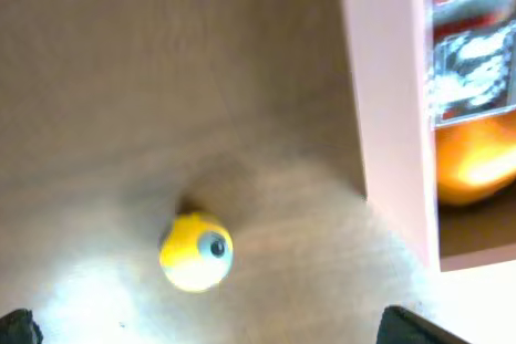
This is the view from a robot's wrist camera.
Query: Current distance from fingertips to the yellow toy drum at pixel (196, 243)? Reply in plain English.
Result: Right now, the yellow toy drum at pixel (196, 243) is 7 in from the gripper tips.
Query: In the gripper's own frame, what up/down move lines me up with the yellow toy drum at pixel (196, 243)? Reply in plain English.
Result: The up/down move of the end effector in its own frame that lines it up with the yellow toy drum at pixel (196, 243) is 3 in down.
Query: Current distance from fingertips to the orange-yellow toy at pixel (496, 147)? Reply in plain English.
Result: Right now, the orange-yellow toy at pixel (496, 147) is 8 in from the gripper tips.
